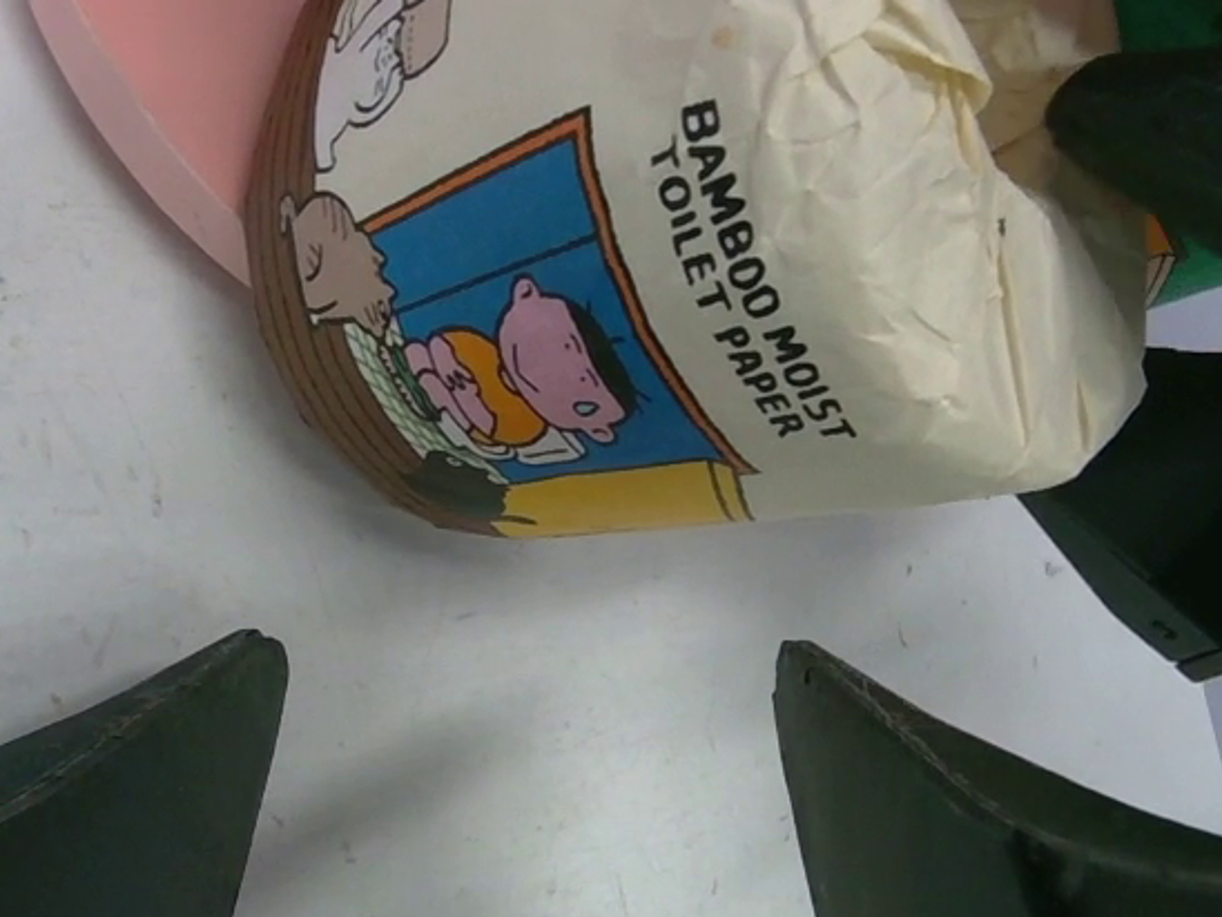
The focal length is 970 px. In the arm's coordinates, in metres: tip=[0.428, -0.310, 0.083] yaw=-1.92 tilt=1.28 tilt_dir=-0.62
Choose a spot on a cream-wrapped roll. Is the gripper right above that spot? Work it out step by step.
Cream-wrapped roll: at (696, 268)
Spot straight below the gripper: (309, 700)
Error right in the picture ≈ -0.022 m (as if seen from straight overhead; perspective puts the point's pixel right of the landing spot)
Error up in the picture ≈ 0.034 m
Picture right, in the arm's axes = (cos(yaw), sin(yaw)) = (cos(-1.92), sin(-1.92)) = (-0.342, -0.940)
Picture up, in the arm's axes = (-sin(yaw), cos(yaw)) = (0.940, -0.342)
Move = error right × picture right + error up × picture up = -0.022 × (-0.342, -0.940) + 0.034 × (0.940, -0.342) = (0.039, 0.009) m
New position = tip + move = (0.428, -0.310) + (0.039, 0.009) = (0.467, -0.301) m
Length of the move = √(0.039² + 0.009²) = 0.040 m
Lined up (within 0.02 m)? 0.040 ≥ 0.02, so no
